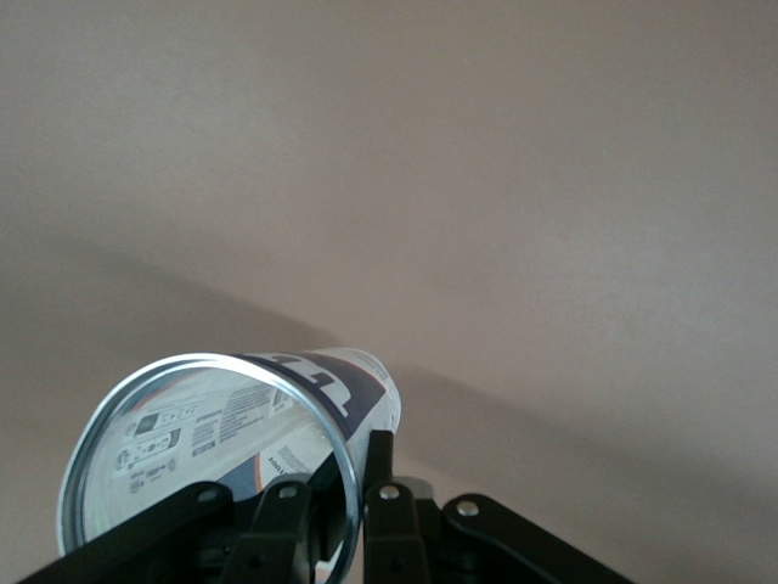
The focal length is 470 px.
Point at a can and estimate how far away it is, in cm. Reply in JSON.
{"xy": [236, 420], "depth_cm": 20.1}
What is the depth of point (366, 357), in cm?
37.6
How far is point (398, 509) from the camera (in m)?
0.113
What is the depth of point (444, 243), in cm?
38.5
